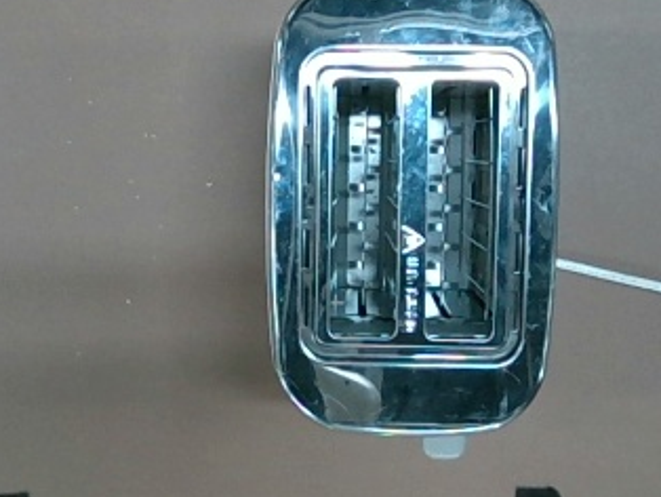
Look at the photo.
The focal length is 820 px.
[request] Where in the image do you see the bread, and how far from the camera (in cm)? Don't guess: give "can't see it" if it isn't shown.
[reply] can't see it
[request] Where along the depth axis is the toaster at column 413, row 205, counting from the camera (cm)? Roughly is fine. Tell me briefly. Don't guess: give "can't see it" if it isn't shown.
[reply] About 43 cm from the camera.
